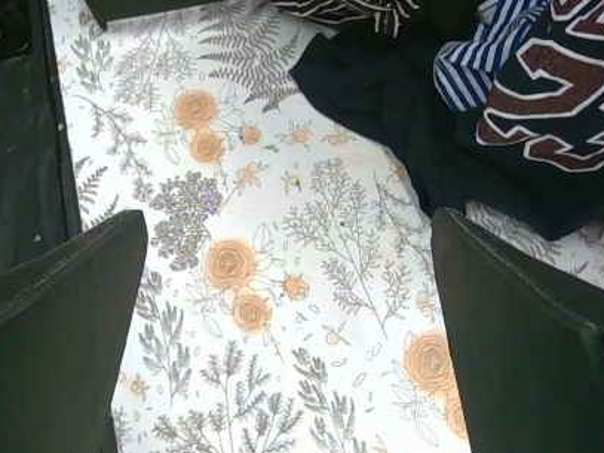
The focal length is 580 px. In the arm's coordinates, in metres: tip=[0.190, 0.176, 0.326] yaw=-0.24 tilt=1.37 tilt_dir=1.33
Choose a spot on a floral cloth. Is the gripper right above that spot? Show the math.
Floral cloth: at (264, 276)
Where the gripper would land: (290, 379)
Gap right in the picture: about -0.020 m
Gap up in the picture: about 0.075 m
Picture right, in the arm's axes = (cos(yaw), sin(yaw)) = (cos(-0.24), sin(-0.24)) = (0.971, -0.238)
Picture up, in the arm's axes = (-sin(yaw), cos(yaw)) = (0.238, 0.971)
Move = gap right * picture right + gap up * picture up = -0.020 * (0.971, -0.238) + 0.075 * (0.238, 0.971) = (-0.002, 0.078) m
New position = tip + move = (0.190, 0.176) + (-0.002, 0.078) = (0.188, 0.254) m
Length of the move = sqrt((-0.002)^2 + 0.078^2) = 0.078 m
Lined up (within 0.02 m)? 0.078 >= 0.02, so no
